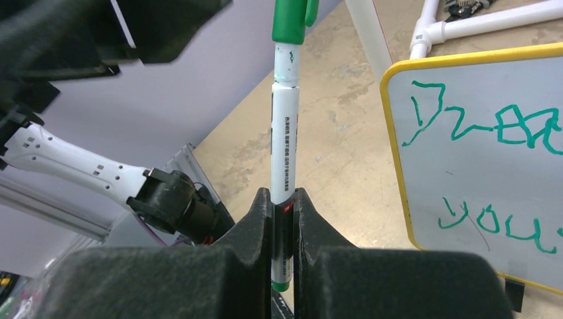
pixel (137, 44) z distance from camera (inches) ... 6.3
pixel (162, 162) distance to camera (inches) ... 28.7
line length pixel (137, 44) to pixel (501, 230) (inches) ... 11.5
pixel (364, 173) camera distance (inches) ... 16.6
